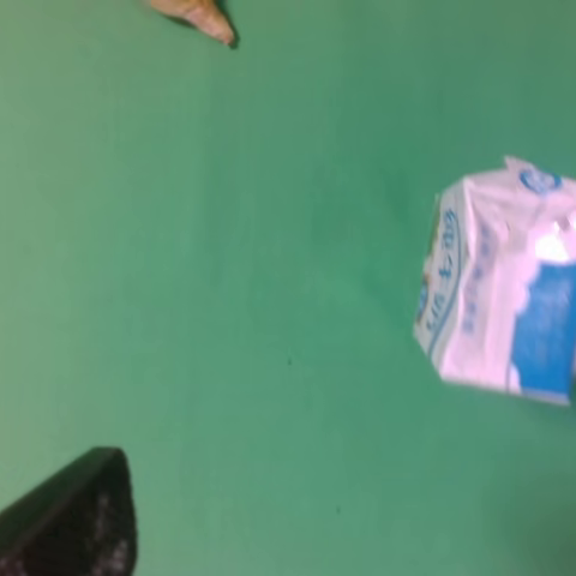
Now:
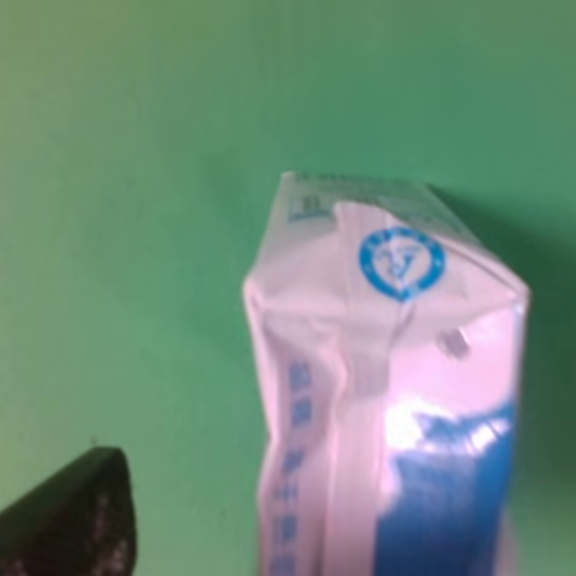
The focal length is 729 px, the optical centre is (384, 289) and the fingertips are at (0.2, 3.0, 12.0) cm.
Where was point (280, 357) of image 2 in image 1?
[477, 220]
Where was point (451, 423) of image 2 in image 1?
[559, 267]
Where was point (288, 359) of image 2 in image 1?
[481, 222]
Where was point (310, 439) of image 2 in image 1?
[486, 266]
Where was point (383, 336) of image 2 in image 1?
[528, 216]
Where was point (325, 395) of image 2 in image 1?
[496, 245]
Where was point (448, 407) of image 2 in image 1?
[557, 258]
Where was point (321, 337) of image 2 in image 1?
[496, 217]
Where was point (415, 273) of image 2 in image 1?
[546, 184]
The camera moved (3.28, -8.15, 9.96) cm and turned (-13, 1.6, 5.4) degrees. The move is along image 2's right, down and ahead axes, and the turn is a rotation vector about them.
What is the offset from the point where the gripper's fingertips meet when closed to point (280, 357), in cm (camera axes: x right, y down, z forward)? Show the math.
In image 1: (477, 220)
Lens distortion: small
With the camera's turn undone = (477, 220) rotated by (13, -1.6, -5.4) degrees = (445, 39)
Shift in y = 39 − 357 = -318 px
Pixels from centre = 39 − 289 = -250 px
Depth = (focal length × move down − pixels from centre × move ahead) / shift = (729 × (-8.15) − (-250) × 9.96) / (-318) = (-5941.35 − (-2490)) / (-318) = -3451.35 / (-318) = 10.9 cm
Right of the camera = (x − centre x) × depth / focal length = (280 − 384) × 10.9 / 729 = -1.6 cm
Down from the camera = (y − centre y) × depth / focal length = (357 − 289) × 10.9 / 729 = 1.0 cm
From the fingertips = (right, down, depth) − fingertips = (-1.6, 1.0, 10.9) − (0.2, 3.0, 12.0) = (-1.8, -2.0, -1.1) cm
Between the fingers? no
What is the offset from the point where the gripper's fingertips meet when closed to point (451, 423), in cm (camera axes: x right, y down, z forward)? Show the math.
In image 1: (559, 267)
Lens distortion: small
With the camera's turn undone = (559, 267) rotated by (13, -1.6, -5.4) degrees = (533, 82)
Shift in y = 82 − 423 = -341 px
Pixels from centre = 82 − 289 = -207 px
Depth = (focal length × move down − pixels from centre × move ahead) / shift = (729 × (-8.15) − (-207) × 9.96) / (-341) = (-5941.35 − (-2061.72)) / (-341) = -3879.63 / (-341) = 11.4 cm
Right of the camera = (x − centre x) × depth / focal length = (451 − 384) × 11.4 / 729 = 1.0 cm
Down from the camera = (y − centre y) × depth / focal length = (423 − 289) × 11.4 / 729 = 2.1 cm
From the fingertips = (right, down, depth) − fingertips = (1.0, 2.1, 11.4) − (0.2, 3.0, 12.0) = (0.8, -0.9, -0.6) cm
Between the fingers? maybe
